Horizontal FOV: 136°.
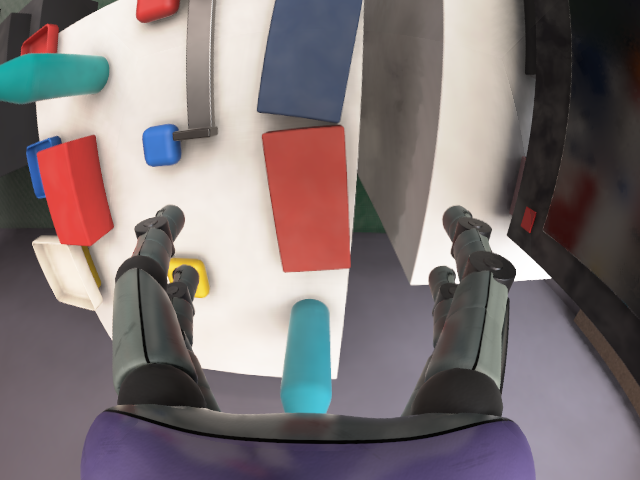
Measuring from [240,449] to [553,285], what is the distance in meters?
1.216

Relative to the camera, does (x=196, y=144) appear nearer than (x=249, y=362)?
Yes

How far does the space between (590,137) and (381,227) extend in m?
1.070

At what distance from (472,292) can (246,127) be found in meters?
0.267

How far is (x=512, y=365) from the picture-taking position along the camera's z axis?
1.702 ft

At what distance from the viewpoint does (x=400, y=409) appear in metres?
0.460

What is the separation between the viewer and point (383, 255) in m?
1.011

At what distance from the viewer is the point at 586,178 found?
0.117 m

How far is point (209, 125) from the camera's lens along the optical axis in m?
0.249

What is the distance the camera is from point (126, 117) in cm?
24.6

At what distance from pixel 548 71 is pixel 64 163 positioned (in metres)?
0.508

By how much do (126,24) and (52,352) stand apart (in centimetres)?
84.4

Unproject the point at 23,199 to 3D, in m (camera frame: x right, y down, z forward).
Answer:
(-2.152, -0.294, 1.069)

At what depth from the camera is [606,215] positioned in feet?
0.333

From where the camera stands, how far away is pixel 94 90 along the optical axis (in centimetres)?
21.0

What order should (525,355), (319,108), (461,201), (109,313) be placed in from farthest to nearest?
(525,355)
(109,313)
(461,201)
(319,108)

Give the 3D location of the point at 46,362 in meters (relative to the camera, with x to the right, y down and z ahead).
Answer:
(-0.774, 0.347, 0.416)

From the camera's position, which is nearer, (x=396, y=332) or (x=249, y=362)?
(x=249, y=362)

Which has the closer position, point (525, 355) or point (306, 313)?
point (306, 313)

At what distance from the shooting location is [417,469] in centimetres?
2.3

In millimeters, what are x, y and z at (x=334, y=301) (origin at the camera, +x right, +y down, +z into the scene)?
(20, 86, 369)

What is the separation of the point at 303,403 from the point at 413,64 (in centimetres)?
39.6

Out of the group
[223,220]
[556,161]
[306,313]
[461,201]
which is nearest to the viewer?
[556,161]
